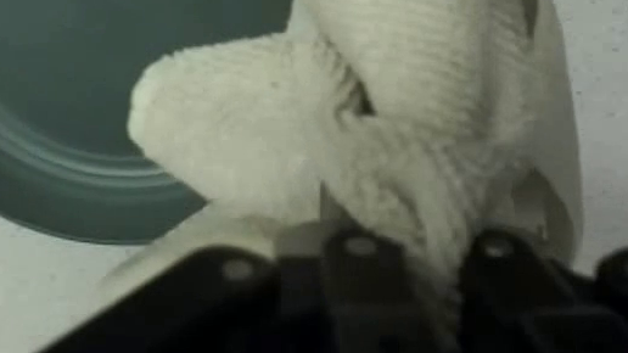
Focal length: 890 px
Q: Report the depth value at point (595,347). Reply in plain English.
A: Approximately 104 millimeters.
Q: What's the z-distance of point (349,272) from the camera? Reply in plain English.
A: 124 millimeters, roughly.
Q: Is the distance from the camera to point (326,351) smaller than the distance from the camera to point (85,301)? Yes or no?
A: Yes.
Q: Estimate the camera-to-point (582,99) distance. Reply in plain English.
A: The depth is 445 millimeters.
